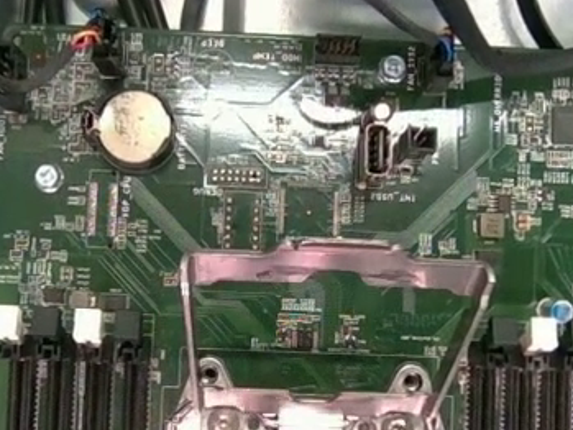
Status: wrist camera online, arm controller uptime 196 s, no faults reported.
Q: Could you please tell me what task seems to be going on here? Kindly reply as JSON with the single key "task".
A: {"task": "working on or inspecting the inside of a computer"}
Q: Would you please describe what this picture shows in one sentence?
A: The picture shows a close-up view from above of a green circuit board with a round coin-cell battery, a metal bracket in the lower middle, memory slots on both sides and cables along the top.
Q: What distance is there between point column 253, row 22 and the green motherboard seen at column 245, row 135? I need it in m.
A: about 0.041 metres
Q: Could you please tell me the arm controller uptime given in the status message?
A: 196 s
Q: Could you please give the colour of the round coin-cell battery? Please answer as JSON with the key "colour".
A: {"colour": "silver"}
